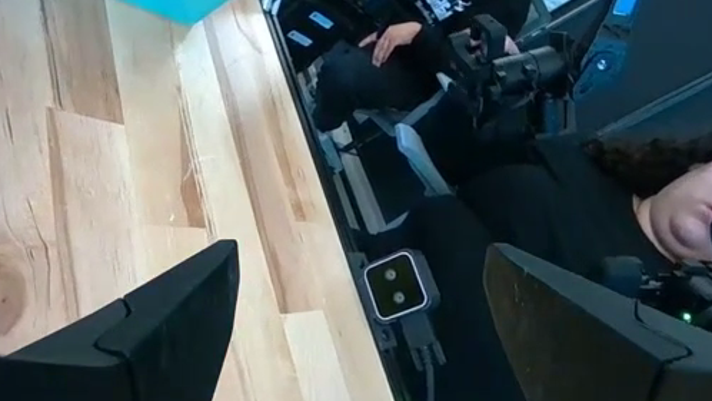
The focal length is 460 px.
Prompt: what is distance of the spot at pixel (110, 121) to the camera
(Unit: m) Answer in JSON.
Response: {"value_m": 0.256}

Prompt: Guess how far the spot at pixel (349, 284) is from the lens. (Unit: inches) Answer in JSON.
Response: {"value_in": 14.8}

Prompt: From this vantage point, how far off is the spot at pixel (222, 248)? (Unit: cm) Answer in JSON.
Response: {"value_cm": 10.0}

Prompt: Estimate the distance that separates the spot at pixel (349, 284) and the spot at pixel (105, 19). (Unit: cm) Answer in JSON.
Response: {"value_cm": 26.0}

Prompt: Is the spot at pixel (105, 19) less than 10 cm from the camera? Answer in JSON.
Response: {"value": false}

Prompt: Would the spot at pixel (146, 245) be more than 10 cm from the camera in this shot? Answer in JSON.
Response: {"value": true}

